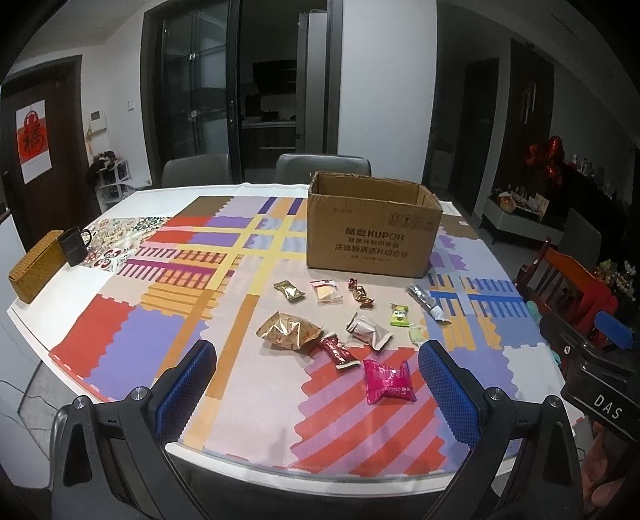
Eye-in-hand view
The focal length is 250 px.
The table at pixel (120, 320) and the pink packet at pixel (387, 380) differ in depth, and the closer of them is the pink packet.
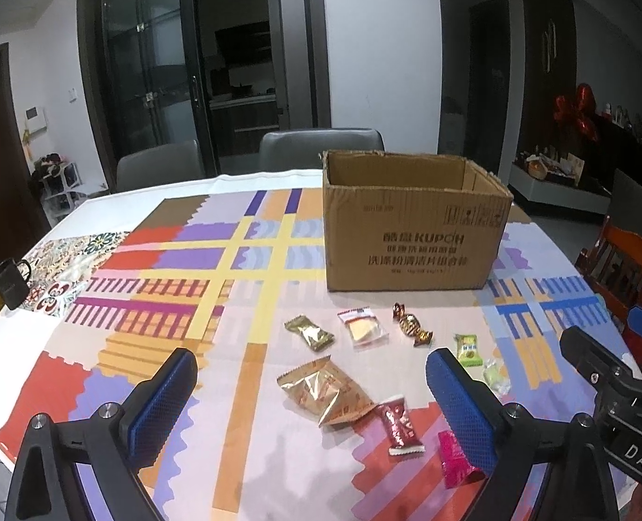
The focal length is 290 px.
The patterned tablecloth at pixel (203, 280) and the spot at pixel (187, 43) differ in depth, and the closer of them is the patterned tablecloth at pixel (203, 280).
